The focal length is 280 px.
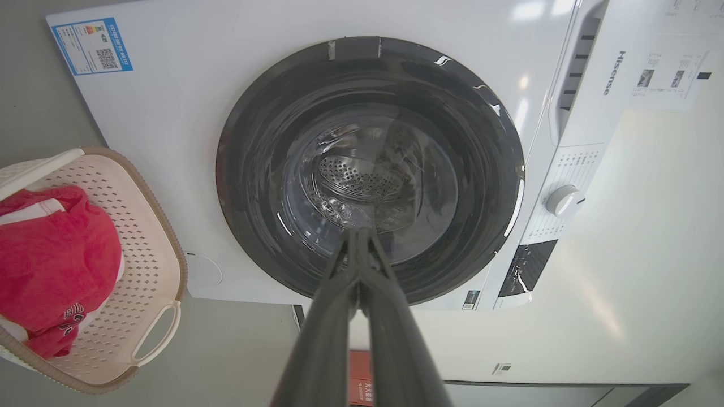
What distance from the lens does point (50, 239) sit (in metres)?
0.334

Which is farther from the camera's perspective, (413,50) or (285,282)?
(285,282)

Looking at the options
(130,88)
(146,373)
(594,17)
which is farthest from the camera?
(146,373)

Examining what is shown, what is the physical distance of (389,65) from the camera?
0.345 m

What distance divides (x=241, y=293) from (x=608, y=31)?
2.706 feet

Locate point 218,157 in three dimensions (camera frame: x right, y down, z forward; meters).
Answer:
(-0.225, -0.058, 0.438)

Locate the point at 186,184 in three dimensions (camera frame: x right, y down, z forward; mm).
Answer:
(-320, -17, 505)

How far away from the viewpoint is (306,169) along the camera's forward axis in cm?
48.8

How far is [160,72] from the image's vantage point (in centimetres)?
39.8

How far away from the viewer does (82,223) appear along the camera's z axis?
37.9 centimetres

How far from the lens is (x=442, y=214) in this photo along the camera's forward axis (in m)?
0.484

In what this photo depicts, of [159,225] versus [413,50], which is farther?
[159,225]

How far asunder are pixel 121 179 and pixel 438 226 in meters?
0.507

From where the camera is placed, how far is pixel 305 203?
0.526m

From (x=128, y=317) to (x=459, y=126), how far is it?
23.59 inches

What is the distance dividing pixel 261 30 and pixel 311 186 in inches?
10.02

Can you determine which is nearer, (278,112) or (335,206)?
(278,112)

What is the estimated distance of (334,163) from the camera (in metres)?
0.491

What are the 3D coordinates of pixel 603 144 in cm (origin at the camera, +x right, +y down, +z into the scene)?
(37.8, -7.6, 41.5)

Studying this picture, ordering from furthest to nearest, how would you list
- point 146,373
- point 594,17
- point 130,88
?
point 146,373, point 130,88, point 594,17

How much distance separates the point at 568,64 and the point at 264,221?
0.521m

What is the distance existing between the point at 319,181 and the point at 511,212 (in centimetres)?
32.8

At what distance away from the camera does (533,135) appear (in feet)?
1.339
